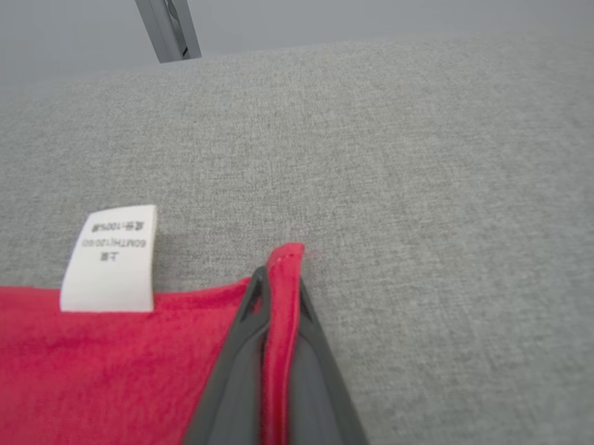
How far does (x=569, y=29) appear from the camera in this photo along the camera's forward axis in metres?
0.209

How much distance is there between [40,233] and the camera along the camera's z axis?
104 millimetres

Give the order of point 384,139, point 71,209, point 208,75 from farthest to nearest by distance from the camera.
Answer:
1. point 208,75
2. point 384,139
3. point 71,209

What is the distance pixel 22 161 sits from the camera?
0.132 metres

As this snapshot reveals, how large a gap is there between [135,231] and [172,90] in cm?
11.2

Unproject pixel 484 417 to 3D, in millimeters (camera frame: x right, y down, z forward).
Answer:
(44, 46, 71)

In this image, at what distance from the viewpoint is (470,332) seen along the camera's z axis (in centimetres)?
8.3

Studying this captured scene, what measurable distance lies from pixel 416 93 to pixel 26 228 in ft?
0.584

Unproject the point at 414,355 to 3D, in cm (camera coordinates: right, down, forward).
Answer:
(3.0, 3.5, 7.9)

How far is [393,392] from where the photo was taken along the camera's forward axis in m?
0.074

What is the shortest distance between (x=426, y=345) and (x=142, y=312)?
3.11 inches

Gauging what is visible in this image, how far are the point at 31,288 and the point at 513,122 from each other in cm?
19.6

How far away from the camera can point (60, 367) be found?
0.073 meters

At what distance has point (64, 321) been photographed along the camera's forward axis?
0.262 feet

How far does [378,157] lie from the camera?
12.6 centimetres

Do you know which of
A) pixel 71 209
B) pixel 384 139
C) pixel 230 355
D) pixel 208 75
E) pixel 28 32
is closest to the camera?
pixel 230 355

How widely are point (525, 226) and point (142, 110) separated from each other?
174 millimetres

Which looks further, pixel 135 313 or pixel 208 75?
pixel 208 75

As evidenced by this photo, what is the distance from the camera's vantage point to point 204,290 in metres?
0.088

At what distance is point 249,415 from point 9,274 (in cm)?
9.9

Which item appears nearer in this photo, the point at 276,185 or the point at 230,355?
the point at 230,355

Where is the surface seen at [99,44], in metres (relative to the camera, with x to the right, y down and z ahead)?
(-0.281, -0.254, 0.426)

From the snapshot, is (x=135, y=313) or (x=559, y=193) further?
(x=559, y=193)
